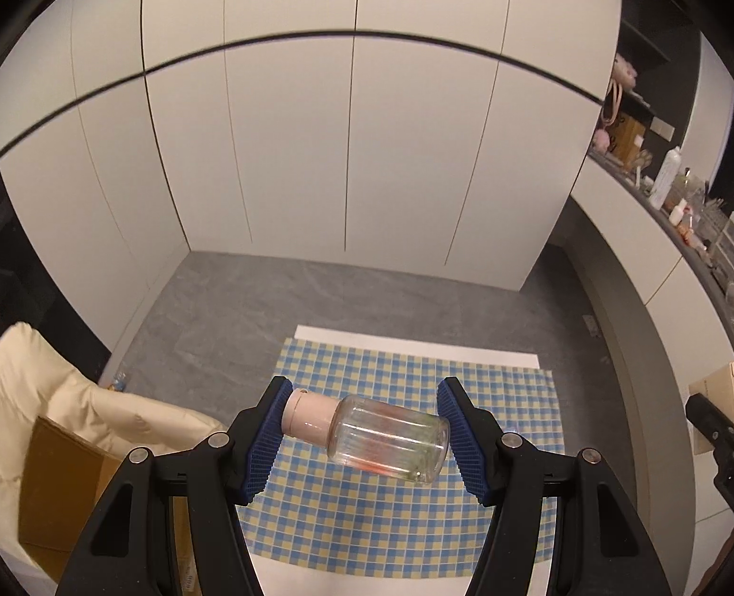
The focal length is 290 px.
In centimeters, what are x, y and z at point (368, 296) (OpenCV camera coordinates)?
(0.7, -0.5, 128.2)

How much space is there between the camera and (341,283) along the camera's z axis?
132.4 centimetres

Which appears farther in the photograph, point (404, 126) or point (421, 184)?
point (421, 184)

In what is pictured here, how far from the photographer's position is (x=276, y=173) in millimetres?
1073

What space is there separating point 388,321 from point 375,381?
2.208 feet

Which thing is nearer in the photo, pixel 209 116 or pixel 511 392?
pixel 511 392

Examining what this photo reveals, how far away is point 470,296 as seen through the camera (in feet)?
4.376

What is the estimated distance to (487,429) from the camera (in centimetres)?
7.6

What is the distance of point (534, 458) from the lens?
0.059 metres

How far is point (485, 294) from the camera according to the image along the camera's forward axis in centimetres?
135.3

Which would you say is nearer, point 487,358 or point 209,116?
point 487,358

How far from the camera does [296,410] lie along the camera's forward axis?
99 mm

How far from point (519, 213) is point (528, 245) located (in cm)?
18.6

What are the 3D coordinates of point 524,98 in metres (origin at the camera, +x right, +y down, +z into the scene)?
(0.538, -0.687, 0.722)

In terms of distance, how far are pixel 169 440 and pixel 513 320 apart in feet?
4.493

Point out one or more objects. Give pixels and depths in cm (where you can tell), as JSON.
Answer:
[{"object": "checked cloth", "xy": [375, 524], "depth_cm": 35.8}, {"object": "grey floor", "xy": [269, 311], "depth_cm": 118.9}, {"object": "clear glass bottle", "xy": [389, 438]}, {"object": "cream padded cloth", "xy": [70, 415]}, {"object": "brown cardboard box", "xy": [56, 496]}]

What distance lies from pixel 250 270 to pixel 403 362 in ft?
3.416

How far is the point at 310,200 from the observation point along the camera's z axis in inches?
45.58
